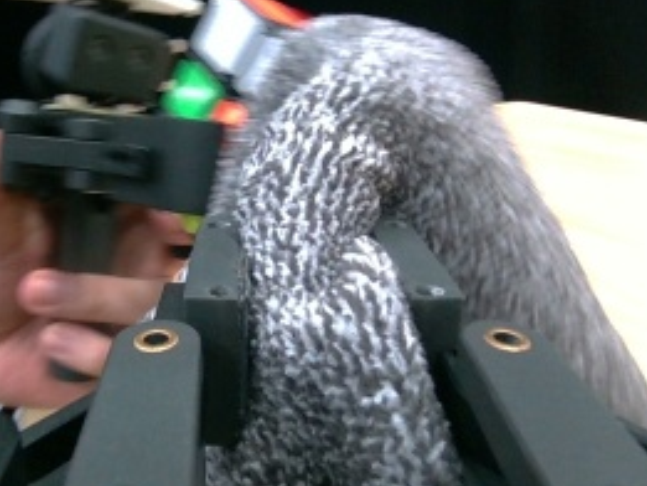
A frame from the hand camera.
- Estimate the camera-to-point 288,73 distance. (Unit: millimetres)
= 96
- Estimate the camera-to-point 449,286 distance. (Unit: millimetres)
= 80
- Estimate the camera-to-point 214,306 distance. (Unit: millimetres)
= 73
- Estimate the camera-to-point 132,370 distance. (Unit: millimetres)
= 63
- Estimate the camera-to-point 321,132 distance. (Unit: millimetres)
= 91
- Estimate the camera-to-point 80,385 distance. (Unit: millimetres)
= 216
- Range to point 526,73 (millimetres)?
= 1356
